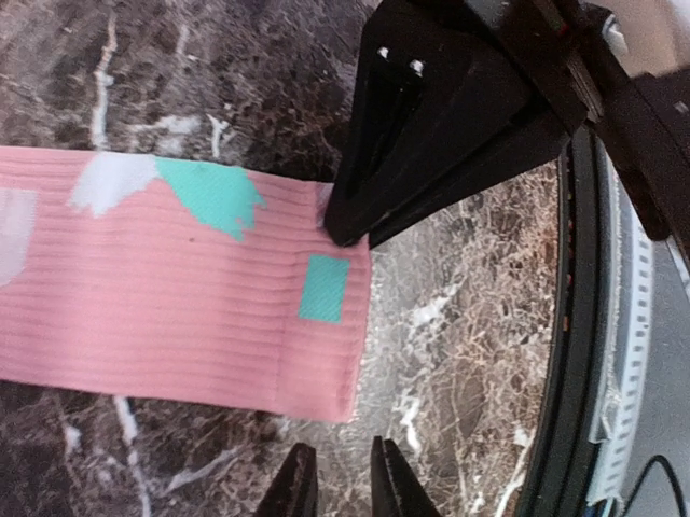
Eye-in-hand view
Q1. Could you estimate how far the surface at column 308, row 317 is from the camera?
A1. 0.127m

Q2. By how much does the camera's distance to the surface at column 511, row 364 exceed its distance to the surface at column 214, row 492?
A2. 0.046m

Q3. Quick one: the surface at column 396, row 120 nearer the lens than the surface at column 465, row 260? Answer yes or no.
A3. yes

Q4. How far is it from the surface at column 511, row 364 over to the surface at column 214, row 492?
A4. 0.145m

Q5. The surface at column 511, row 439 and the surface at column 396, row 120: distance?
A5. 0.162m

Q6. What's the camera's distance to the surface at column 511, row 439?
A6. 0.160m

Q7. How far does the surface at column 481, row 448 lie from the point of view of this shot?
A7. 0.154m

